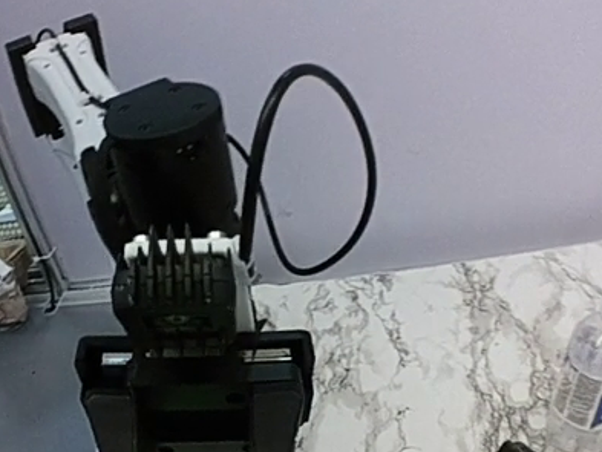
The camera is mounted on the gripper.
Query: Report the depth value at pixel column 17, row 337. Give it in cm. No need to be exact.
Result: 73
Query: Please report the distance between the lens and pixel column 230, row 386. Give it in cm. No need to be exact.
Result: 20
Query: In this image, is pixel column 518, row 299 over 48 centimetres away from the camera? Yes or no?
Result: Yes.
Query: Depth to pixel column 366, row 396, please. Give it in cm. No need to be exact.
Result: 58
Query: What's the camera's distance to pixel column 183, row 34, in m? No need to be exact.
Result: 0.63
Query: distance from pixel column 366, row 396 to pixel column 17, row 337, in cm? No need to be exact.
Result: 54
